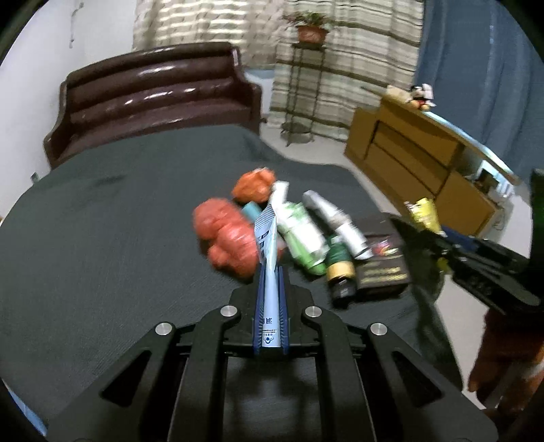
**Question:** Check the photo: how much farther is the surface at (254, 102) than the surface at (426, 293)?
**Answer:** About 136.5 cm

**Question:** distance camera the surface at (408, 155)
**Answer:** About 105.7 cm

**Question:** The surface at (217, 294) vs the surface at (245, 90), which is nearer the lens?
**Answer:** The surface at (217, 294)

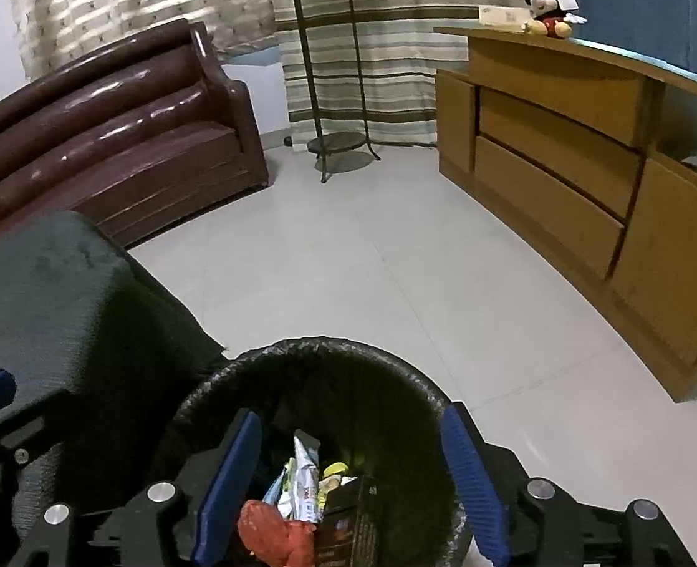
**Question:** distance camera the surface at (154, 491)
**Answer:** About 6.7 cm

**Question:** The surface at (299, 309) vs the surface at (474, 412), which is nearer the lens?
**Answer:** The surface at (474, 412)

